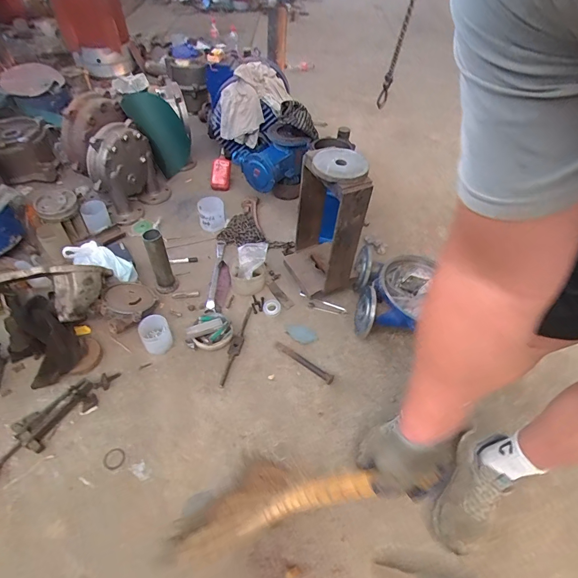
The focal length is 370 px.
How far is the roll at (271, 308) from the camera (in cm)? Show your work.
Endpoints: (262, 307), (281, 307)
Actual size ≈ 6.4 cm
Size in pixels = 281 − 262 = 19 px
Depth = focal length × actual size ÷ size in pixels = 370 × 6.4 ÷ 19 = 124.6 cm
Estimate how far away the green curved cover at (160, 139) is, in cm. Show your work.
Endpoints: (132, 93), (181, 171)
Actual size ≈ 36.9 cm
Size in pixels = √((181 − 132)² + (171 − 93)²) = 92 px
Depth = focal length × actual size ÷ size in pixels = 370 × 36.9 ÷ 92 = 148.4 cm
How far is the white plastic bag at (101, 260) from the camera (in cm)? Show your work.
Endpoints: (62, 249), (138, 277)
Actual size ≈ 26.2 cm
Size in pixels = √((138 − 62)² + (277 − 249)²) = 81 px
Depth = focal length × actual size ÷ size in pixels = 370 × 26.2 ÷ 81 = 119.7 cm
